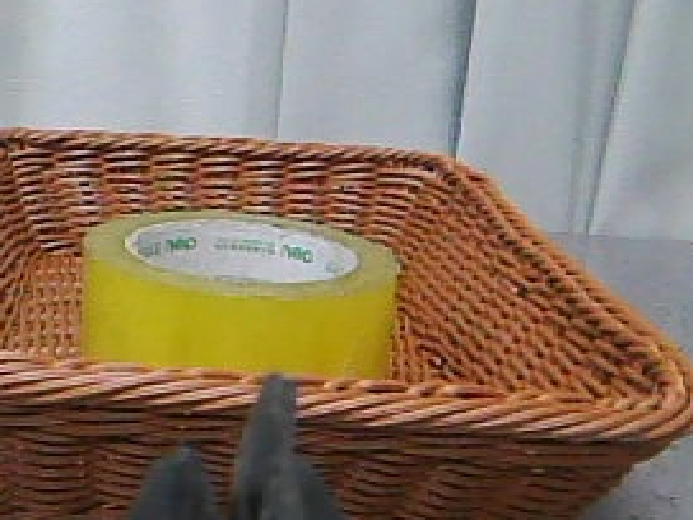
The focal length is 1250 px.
1. Has the surface at (x=154, y=442) got more than 22 inches of space between it and the camera? True or false?
false
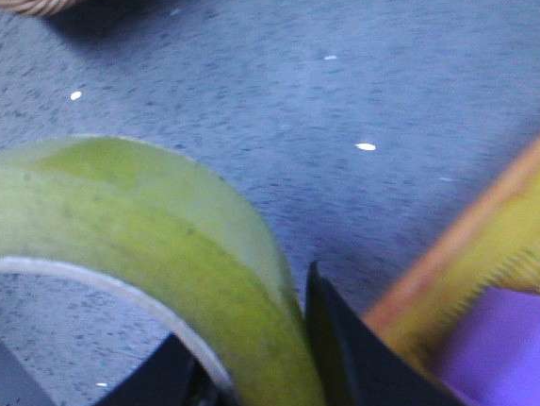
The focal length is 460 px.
2. Has the surface at (x=52, y=36) got more than 20 inches of space between it and the camera? True or false?
false
